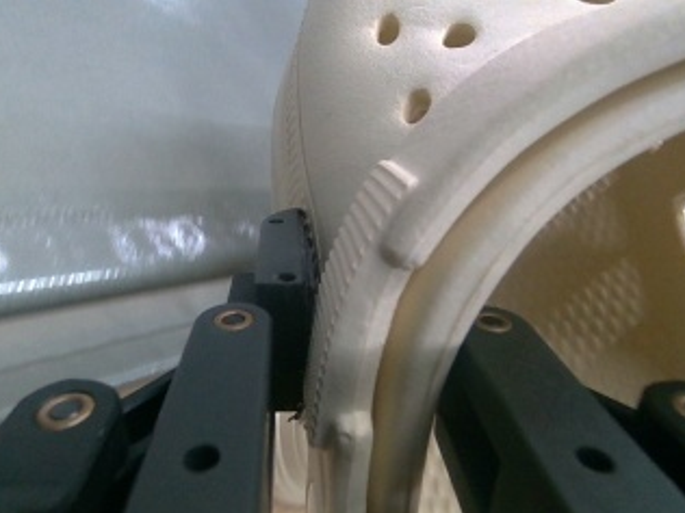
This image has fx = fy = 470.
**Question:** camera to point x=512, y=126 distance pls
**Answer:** 63 millimeters.

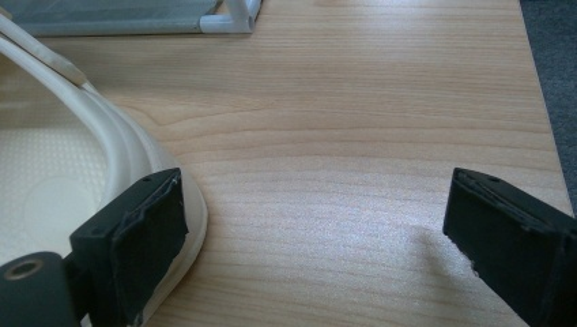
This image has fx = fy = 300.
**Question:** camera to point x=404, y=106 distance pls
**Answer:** 148 millimeters.

